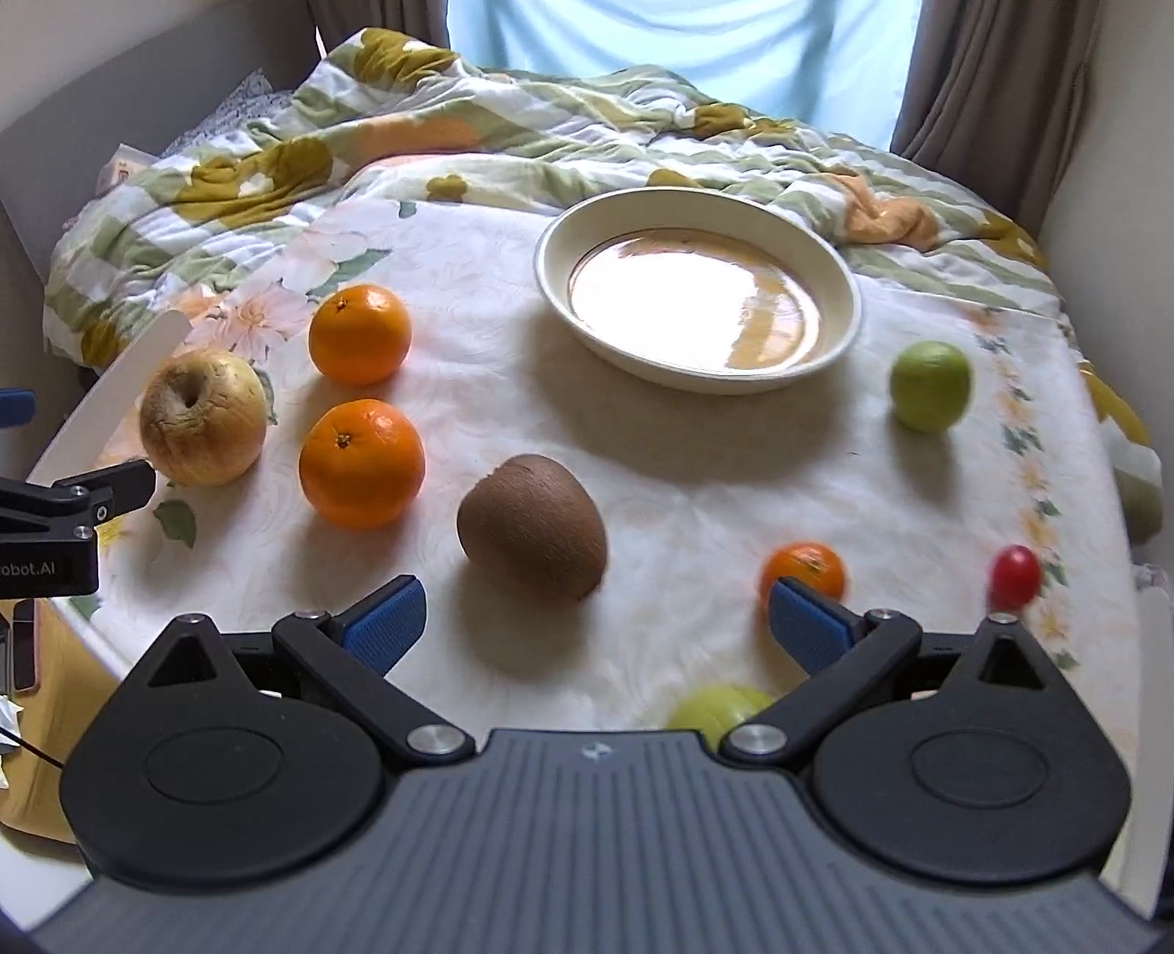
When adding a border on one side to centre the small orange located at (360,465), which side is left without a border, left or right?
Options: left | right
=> right
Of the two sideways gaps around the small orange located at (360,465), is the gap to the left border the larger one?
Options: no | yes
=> no
